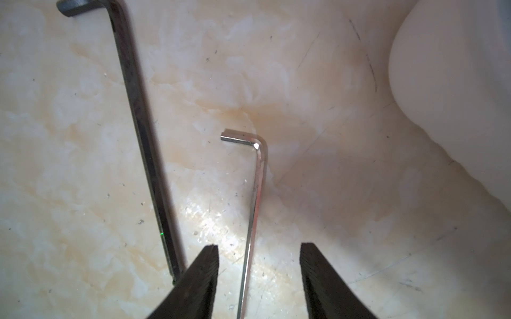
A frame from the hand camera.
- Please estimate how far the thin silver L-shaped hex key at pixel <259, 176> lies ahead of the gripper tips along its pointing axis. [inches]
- 1.7 inches along the approach axis.
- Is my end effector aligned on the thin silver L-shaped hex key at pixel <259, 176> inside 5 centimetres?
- Yep.
